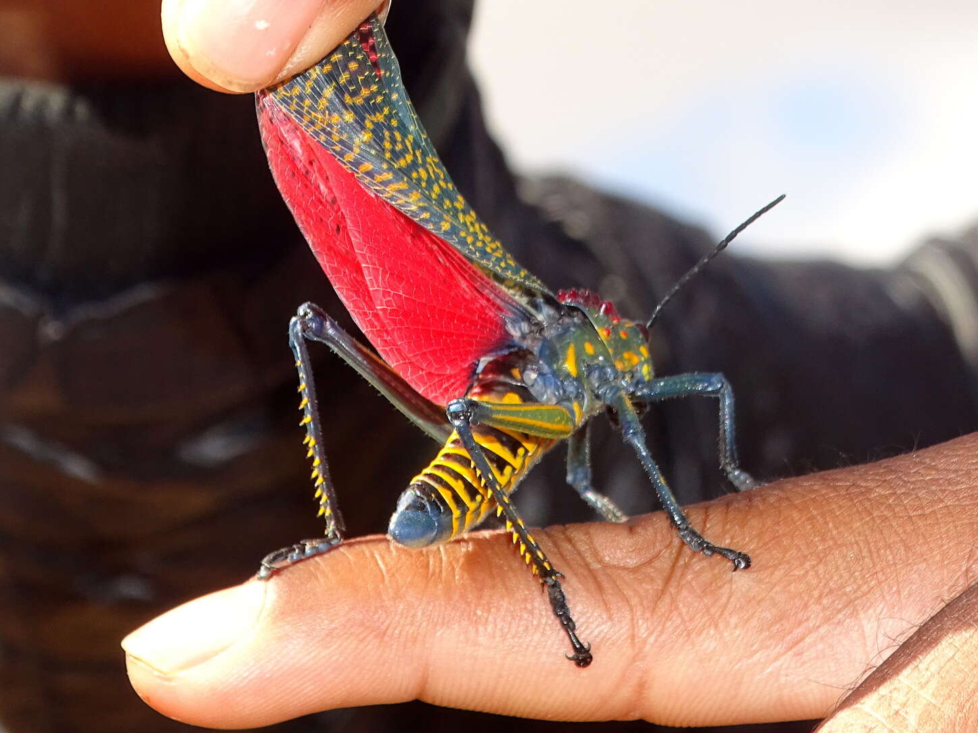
1. What's the depth of the colorful grasshopper in this frame? I need it in cm. Answer in JSON.
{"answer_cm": 12.7}
